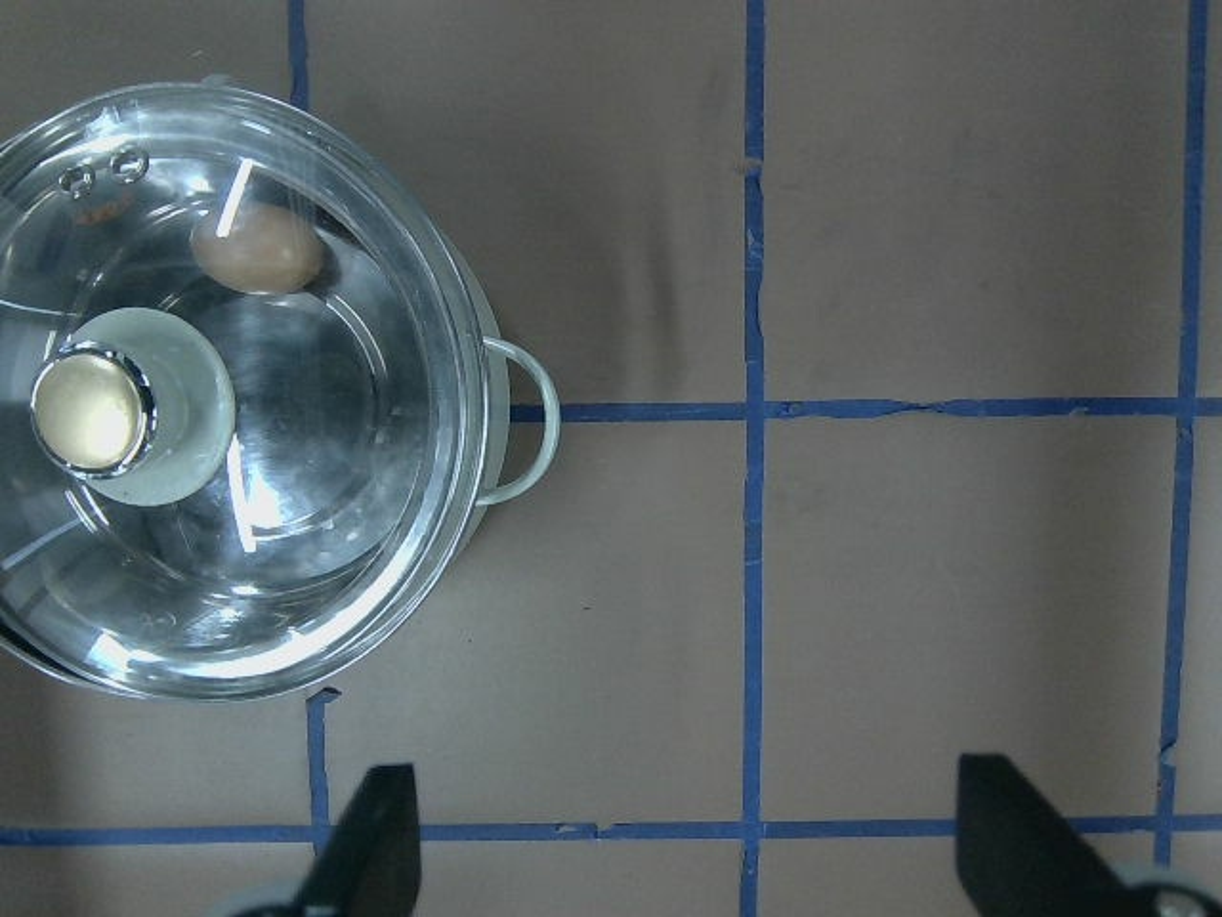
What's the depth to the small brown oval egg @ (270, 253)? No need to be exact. Around 40 cm.
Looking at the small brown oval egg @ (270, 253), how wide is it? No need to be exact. Around 6 cm.
